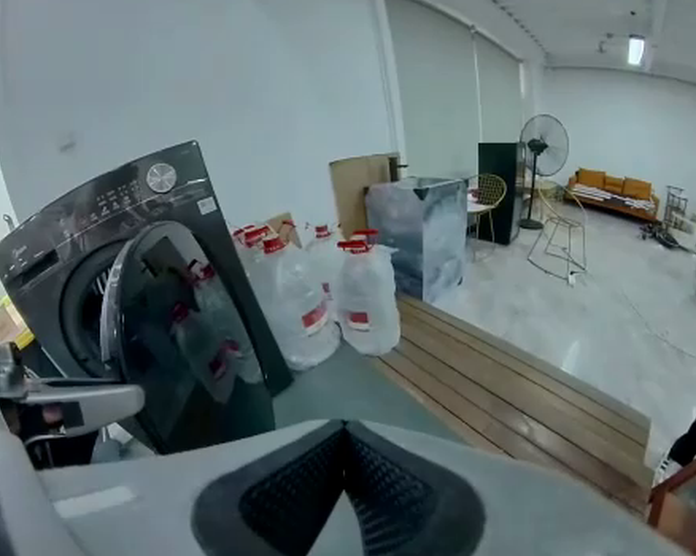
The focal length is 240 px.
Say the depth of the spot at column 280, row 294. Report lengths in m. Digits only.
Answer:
0.74
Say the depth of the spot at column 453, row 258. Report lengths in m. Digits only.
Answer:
1.66
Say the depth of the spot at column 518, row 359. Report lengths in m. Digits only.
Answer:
0.93
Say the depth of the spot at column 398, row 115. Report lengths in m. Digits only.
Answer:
1.64
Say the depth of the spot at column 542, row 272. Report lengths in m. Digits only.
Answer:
1.81
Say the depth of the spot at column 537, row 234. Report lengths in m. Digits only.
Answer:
2.57
